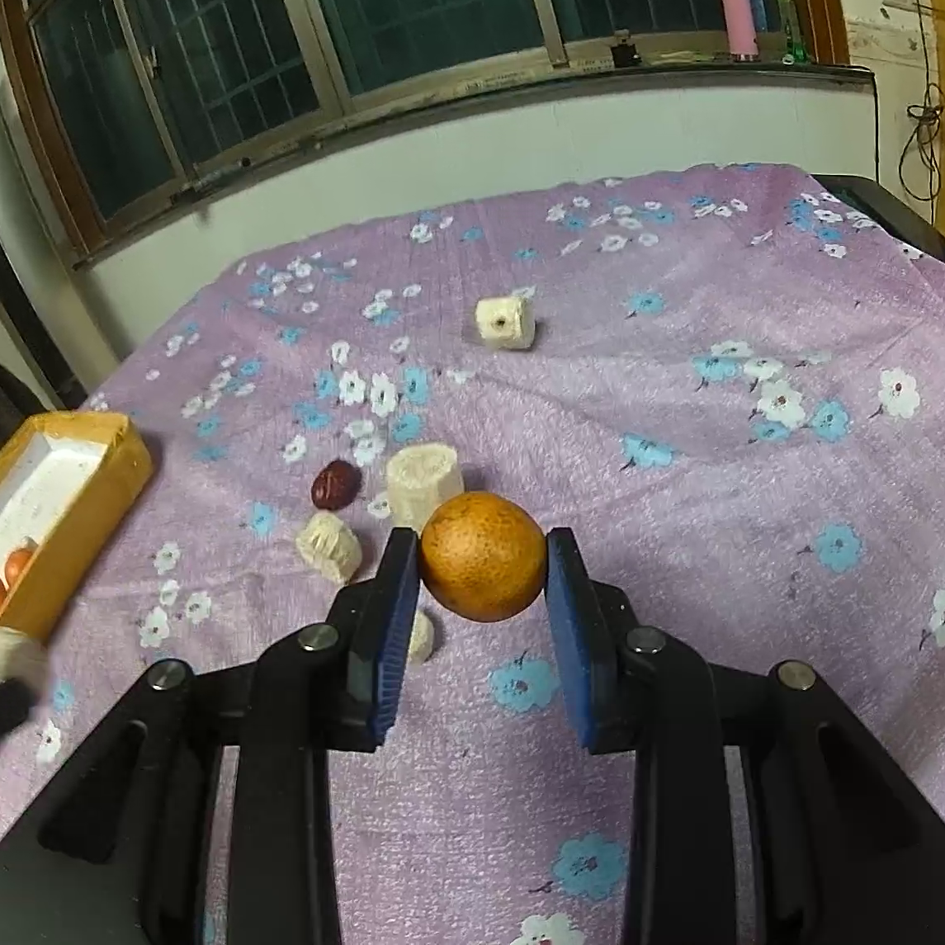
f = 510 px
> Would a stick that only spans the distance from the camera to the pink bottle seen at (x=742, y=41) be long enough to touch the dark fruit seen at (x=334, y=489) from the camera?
Yes.
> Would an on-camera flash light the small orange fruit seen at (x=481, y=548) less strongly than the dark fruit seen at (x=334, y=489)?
No.
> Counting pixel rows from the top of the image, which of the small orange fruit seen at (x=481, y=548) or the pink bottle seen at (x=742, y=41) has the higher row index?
The small orange fruit.
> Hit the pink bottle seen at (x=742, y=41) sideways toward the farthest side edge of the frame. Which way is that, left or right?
Left.
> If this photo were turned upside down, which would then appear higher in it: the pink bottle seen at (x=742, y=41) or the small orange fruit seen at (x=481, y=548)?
The small orange fruit.
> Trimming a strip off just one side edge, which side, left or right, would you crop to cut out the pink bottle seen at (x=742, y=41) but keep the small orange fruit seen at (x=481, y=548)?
Right.
